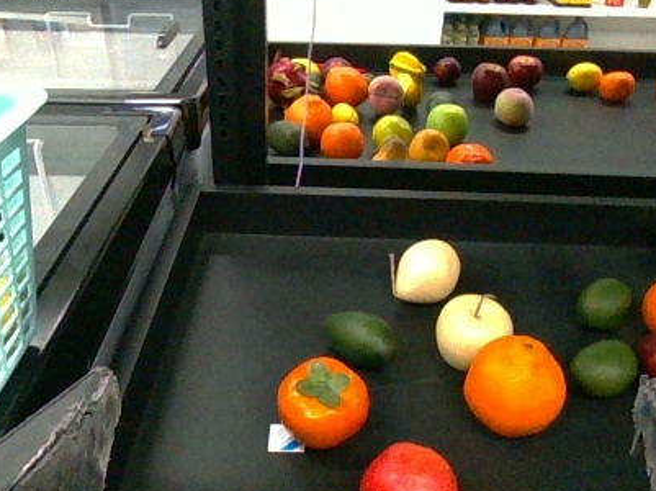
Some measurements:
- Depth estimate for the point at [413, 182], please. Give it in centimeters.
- about 105.9 centimeters
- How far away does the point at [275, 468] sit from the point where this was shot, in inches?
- about 24.4 inches
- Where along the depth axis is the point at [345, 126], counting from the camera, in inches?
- about 48.4 inches
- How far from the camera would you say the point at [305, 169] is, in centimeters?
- about 106.5 centimeters
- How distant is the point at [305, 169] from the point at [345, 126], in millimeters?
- about 204 millimeters
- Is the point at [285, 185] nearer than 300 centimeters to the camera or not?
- yep
